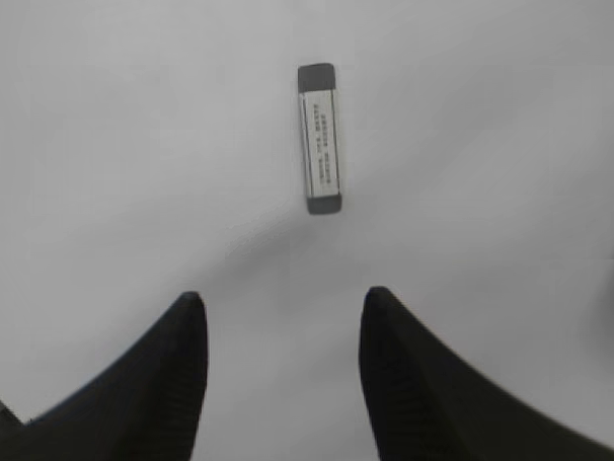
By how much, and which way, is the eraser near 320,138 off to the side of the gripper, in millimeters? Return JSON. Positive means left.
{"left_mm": -16}
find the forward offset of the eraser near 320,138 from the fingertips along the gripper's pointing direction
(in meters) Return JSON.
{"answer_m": 0.102}
